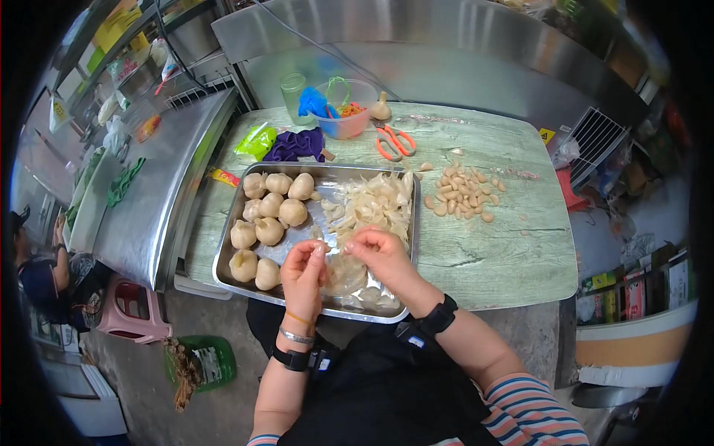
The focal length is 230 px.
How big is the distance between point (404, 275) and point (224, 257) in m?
0.355

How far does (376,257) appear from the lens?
31.7 centimetres

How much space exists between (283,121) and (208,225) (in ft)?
1.156

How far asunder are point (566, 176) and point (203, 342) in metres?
1.699

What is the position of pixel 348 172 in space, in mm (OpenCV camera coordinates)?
(-23, -106, 492)

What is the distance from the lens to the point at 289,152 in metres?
0.497

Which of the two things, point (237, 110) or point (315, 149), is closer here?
point (315, 149)

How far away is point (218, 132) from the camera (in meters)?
0.509

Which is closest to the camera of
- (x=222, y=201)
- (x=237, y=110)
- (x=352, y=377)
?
(x=352, y=377)

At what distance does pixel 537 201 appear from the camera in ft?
1.456

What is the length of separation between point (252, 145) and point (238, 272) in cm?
30.8

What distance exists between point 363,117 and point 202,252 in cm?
51.3

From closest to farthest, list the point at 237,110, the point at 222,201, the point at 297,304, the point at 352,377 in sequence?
the point at 297,304
the point at 352,377
the point at 222,201
the point at 237,110

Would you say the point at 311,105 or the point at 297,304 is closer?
the point at 297,304

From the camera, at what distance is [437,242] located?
1.415ft

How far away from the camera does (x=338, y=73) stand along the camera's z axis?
0.541 meters

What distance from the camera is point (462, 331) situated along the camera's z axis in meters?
0.276

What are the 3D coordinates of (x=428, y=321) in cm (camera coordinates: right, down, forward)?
(10.1, 14.5, 30.0)

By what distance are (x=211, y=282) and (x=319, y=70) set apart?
0.615m

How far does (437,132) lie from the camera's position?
53.5cm

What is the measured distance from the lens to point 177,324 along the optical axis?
0.835 metres

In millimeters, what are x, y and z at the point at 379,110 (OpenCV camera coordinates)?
(50, -276, 522)

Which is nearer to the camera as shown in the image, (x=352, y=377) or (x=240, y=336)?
(x=352, y=377)
